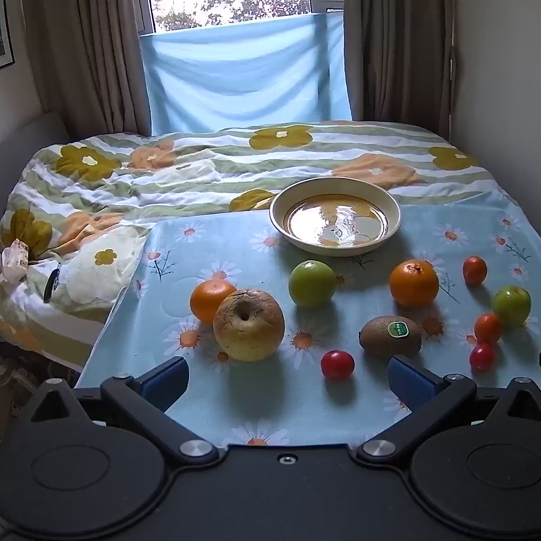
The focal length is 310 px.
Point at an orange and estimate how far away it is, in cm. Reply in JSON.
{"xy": [413, 280], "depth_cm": 32.8}
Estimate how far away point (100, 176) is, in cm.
104.7
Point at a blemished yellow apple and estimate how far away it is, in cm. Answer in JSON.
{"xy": [249, 327], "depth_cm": 28.4}
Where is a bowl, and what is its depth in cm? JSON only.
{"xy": [335, 217], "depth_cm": 47.9}
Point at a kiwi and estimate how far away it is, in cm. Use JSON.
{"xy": [383, 338], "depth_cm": 29.4}
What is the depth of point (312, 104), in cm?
150.5
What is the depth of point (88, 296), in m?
0.680
